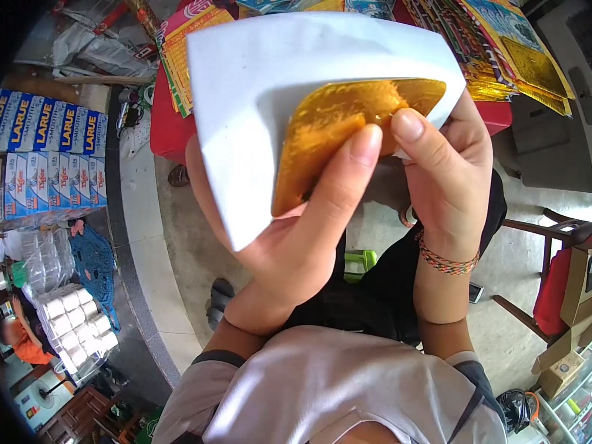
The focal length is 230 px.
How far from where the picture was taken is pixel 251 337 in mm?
251

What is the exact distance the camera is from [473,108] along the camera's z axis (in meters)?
0.092

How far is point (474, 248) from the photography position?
0.464 feet

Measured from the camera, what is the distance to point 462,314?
0.760 feet

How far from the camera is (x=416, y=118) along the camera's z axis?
0.274ft

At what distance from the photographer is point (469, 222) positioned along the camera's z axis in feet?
0.361

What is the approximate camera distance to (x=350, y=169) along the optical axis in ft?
0.266

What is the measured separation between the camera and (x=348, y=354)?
0.207 m
